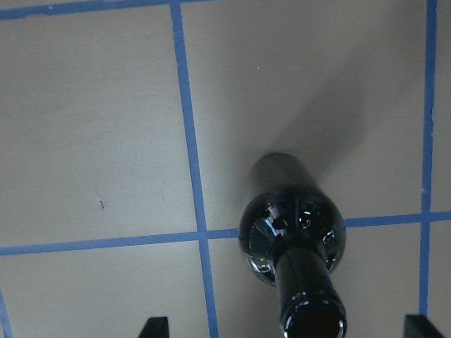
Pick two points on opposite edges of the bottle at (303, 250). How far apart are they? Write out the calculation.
Actual size ≈ 6.6 cm
Opposite edges: (256, 274), (345, 229)
Size in pixels = √((345 - 256)² + (274 - 229)²) = 100 px
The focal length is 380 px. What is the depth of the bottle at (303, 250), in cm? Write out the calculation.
Distance = focal length · actual size / size in pixels = 380 · 6.6 / 100 = 25.1 cm
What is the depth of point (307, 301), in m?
0.16
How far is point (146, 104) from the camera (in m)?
0.38
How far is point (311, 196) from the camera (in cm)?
25.1
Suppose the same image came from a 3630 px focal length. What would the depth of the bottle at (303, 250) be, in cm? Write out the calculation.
Distance = focal length · actual size / size in pixels = 3630 · 6.6 / 100 = 239.6 cm
